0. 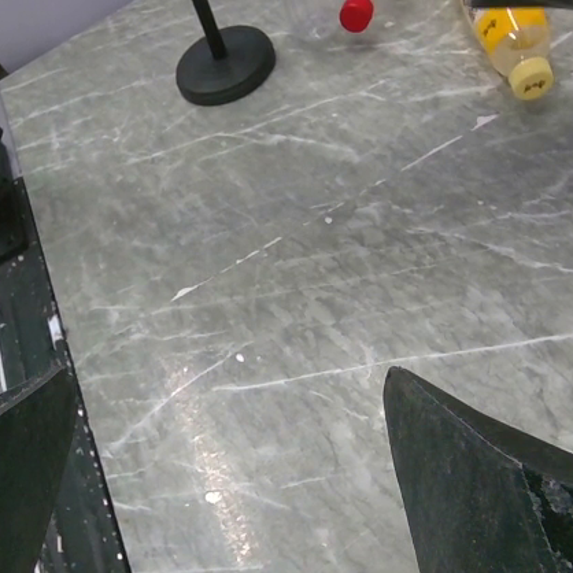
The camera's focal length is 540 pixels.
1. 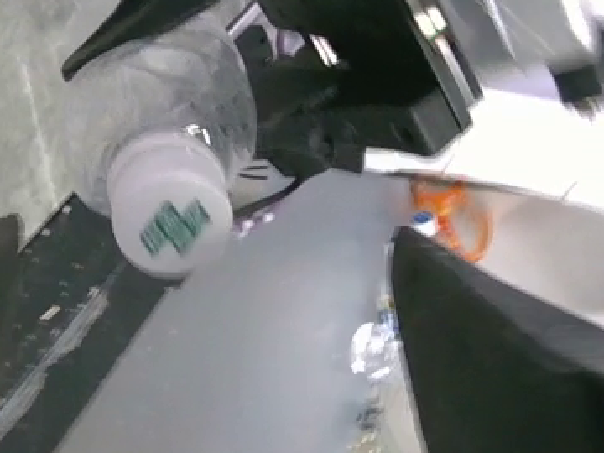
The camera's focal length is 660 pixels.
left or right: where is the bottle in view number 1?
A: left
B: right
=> A
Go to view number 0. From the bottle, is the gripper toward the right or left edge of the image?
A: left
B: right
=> A
